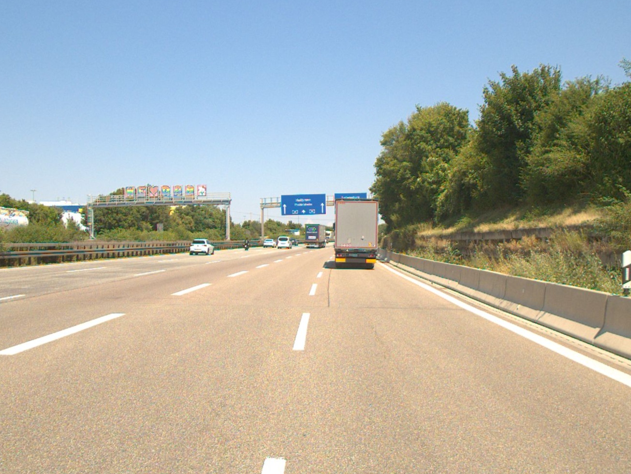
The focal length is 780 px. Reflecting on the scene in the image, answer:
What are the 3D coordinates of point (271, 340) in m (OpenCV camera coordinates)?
(-0.71, 1.59, 12.67)

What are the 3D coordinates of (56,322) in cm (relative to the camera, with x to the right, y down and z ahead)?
(-491, 154, 1475)

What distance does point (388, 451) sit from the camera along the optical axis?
5967mm

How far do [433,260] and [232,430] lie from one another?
3303 centimetres

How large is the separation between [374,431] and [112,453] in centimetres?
214

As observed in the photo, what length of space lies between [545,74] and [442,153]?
26782mm

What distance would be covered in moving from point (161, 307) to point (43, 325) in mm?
4244

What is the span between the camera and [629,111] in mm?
18472

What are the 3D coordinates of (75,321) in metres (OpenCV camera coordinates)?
(-4.60, 1.54, 14.87)

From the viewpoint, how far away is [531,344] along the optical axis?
497 inches

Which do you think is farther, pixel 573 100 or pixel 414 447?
pixel 573 100

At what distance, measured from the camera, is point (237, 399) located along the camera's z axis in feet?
25.5

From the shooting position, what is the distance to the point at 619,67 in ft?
66.4

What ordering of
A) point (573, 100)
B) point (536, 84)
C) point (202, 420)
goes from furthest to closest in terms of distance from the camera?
1. point (536, 84)
2. point (573, 100)
3. point (202, 420)

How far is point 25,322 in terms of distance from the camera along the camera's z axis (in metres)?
14.6

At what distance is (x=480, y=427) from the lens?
6.74 m

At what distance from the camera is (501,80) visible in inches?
1273

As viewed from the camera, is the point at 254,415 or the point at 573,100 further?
the point at 573,100

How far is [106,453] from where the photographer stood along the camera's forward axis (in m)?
5.72

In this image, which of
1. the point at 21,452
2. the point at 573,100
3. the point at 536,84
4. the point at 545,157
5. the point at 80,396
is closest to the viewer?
the point at 21,452

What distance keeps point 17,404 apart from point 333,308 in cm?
1185

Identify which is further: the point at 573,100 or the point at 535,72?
the point at 535,72

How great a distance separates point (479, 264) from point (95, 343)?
17.1 m
